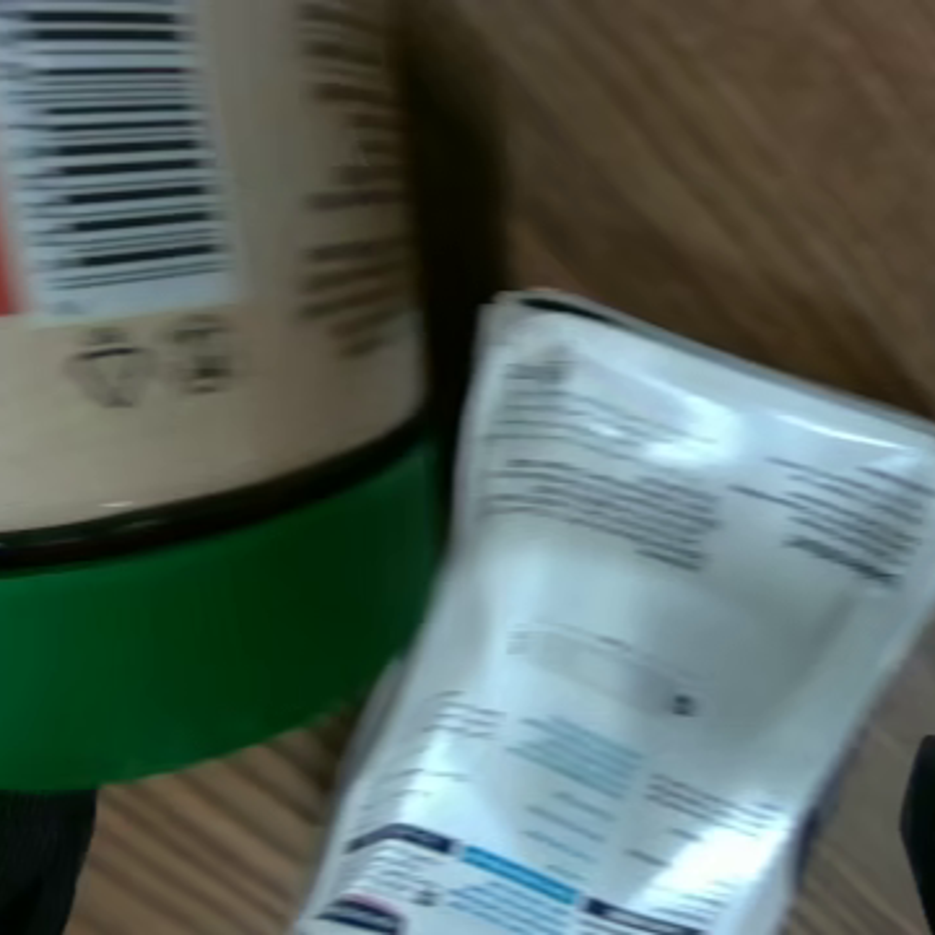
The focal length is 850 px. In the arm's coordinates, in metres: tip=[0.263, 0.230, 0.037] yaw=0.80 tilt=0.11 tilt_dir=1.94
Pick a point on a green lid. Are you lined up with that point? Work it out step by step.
Green lid: at (76, 676)
Going straight down, the gripper lands at: (489, 648)
Gap right in the image ≈ -0.037 m
Gap up in the image ≈ 0.022 m, ignoring height (the point only appears below the landing spot because of the viewpoint)
Image right, in the arm's axes = (cos(yaw), sin(yaw)) = (cos(0.80), sin(0.80)) = (0.697, 0.717)
Image up, in the arm's axes = (-sin(yaw), cos(yaw)) = (-0.717, 0.697)
Move = gap right × image right + gap up × image up = -0.037 × (0.697, 0.717) + 0.022 × (-0.717, 0.697) = (-0.042, -0.011) m
New position = tip + move = (0.263, 0.230) + (-0.042, -0.011) = (0.221, 0.219) m
Length of the move = √((-0.042)² + (-0.011)²) = 0.043 m
Lined up (within 0.02 m)? 0.043 ≥ 0.02, so no
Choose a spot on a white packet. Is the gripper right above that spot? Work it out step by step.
White packet: at (723, 523)
Going straight down, the gripper lands at: (489, 648)
Gap right in the image ≈ 0.031 m
Gap up in the image ≈ 0.020 m
Image right, in the arm's axes = (cos(yaw), sin(yaw)) = (cos(0.80), sin(0.80)) = (0.697, 0.717)
Image up, in the arm's axes = (-sin(yaw), cos(yaw)) = (-0.717, 0.697)
Move = gap right × image right + gap up × image up = 0.031 × (0.697, 0.717) + 0.020 × (-0.717, 0.697) = (0.007, 0.036) m
New position = tip + move = (0.263, 0.230) + (0.007, 0.036) = (0.270, 0.266) m
Length of the move = √(0.007² + 0.036²) = 0.037 m
Lined up (within 0.02 m)? 0.037 ≥ 0.02, so no
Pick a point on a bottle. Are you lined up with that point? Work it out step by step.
Bottle: at (48, 198)
Going straight down, the gripper lands at: (489, 648)
Gap right in the image ≈ -0.034 m
Gap up in the image ≈ 0.063 m
Image right, in the arm's axes = (cos(yaw), sin(yaw)) = (cos(0.80), sin(0.80)) = (0.697, 0.717)
Image up, in the arm's axes = (-sin(yaw), cos(yaw)) = (-0.717, 0.697)
Move = gap right × image right + gap up × image up = -0.034 × (0.697, 0.717) + 0.063 × (-0.717, 0.697) = (-0.069, 0.020) m
New position = tip + move = (0.263, 0.230) + (-0.069, 0.020) = (0.194, 0.250) m
Length of the move = √((-0.069)² + 0.020²) = 0.072 m
Lined up (within 0.02 m)? 0.072 ≥ 0.02, so no
